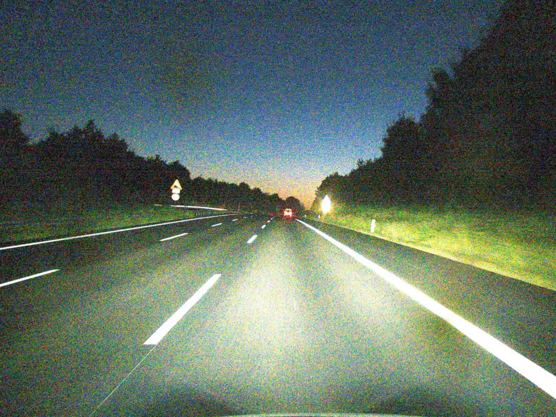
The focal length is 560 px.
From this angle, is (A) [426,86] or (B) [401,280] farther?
(A) [426,86]

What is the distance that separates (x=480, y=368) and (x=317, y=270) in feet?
27.0

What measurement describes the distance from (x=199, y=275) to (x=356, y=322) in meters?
5.65

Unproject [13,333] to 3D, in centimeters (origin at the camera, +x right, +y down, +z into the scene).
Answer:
(-314, 141, 680)

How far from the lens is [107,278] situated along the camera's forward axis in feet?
39.0

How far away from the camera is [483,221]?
1010 inches

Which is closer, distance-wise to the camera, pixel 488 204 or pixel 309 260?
pixel 309 260

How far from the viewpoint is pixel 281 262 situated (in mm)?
15471

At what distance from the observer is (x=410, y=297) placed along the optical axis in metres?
9.78

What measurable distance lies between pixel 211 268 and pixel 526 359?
929 centimetres

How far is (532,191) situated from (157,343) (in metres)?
18.0

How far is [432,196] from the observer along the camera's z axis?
3295 centimetres

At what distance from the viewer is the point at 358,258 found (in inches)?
680

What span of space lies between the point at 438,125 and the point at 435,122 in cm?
42

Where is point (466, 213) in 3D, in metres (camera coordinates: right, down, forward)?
(9.44, 0.25, 27.80)

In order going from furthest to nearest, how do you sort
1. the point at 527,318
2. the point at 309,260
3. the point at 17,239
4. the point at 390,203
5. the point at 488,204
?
the point at 390,203 > the point at 488,204 > the point at 17,239 > the point at 309,260 > the point at 527,318

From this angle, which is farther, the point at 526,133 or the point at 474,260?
the point at 526,133

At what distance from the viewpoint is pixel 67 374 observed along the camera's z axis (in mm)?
5151

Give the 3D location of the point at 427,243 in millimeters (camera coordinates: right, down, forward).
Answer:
(6422, 1426, 23889)

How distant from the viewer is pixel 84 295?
9.62 meters

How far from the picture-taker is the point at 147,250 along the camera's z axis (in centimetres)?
1909

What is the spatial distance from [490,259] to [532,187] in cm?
430

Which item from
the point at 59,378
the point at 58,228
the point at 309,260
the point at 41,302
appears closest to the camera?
the point at 59,378
